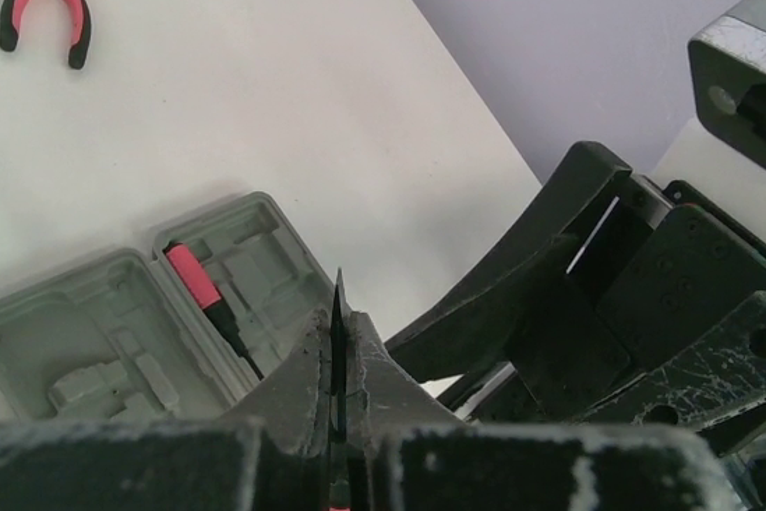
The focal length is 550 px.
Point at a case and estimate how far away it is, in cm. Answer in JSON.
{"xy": [108, 341], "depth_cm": 38.1}
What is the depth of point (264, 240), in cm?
47.9
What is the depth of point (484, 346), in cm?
21.2
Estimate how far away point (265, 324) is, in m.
0.445
